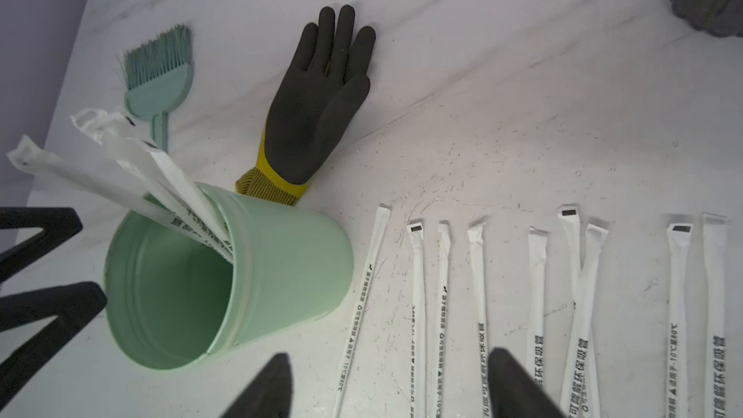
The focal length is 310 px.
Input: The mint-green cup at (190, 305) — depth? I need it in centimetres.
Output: 24.2
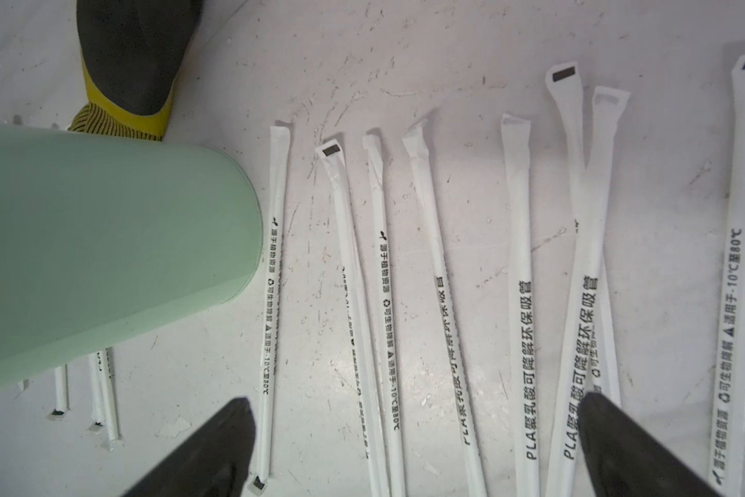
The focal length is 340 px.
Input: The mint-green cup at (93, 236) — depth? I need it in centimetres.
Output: 13.8
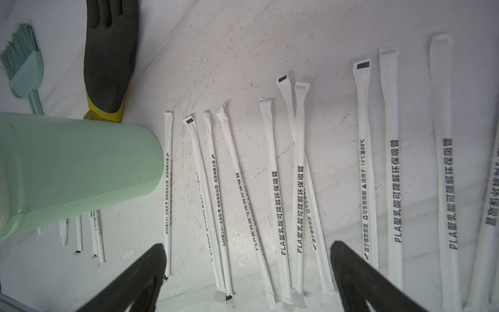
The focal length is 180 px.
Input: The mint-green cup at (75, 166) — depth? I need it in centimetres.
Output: 16.3
